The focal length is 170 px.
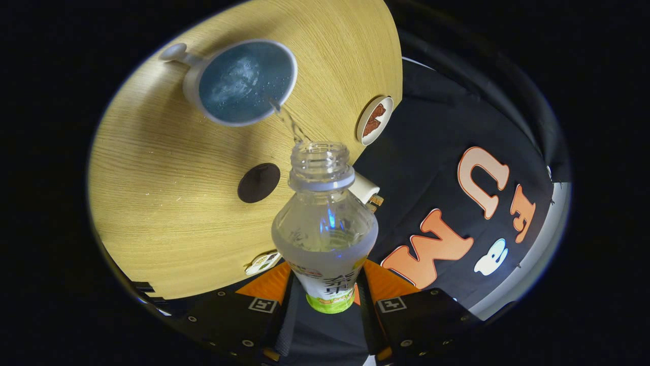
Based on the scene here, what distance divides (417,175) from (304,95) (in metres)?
0.553

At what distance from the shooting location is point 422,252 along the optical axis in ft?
1.799

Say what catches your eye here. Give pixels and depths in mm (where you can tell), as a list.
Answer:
- thin clear stream [288, 122]
- dark round coaster [259, 182]
- bottle [325, 229]: 79 mm
- wooden table [162, 203]
- cup [244, 84]
- small white round disc [375, 120]: 467 mm

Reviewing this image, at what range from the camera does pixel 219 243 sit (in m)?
0.309

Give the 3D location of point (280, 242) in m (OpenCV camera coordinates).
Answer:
(-0.027, 0.033, 0.085)

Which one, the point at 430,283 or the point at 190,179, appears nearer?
the point at 190,179

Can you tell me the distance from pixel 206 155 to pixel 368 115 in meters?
0.395

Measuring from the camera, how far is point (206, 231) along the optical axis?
254mm

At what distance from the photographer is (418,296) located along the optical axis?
66mm

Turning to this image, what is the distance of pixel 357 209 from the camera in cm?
8.8

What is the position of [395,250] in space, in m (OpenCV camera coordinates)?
(0.262, 0.280, 0.588)

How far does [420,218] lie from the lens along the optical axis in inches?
22.73

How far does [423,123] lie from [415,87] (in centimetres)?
26.7

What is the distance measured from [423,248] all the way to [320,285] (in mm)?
624

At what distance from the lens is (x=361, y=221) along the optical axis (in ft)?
0.281

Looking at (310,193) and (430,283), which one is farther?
(430,283)

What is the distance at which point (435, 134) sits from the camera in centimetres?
59.6

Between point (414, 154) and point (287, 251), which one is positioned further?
point (414, 154)
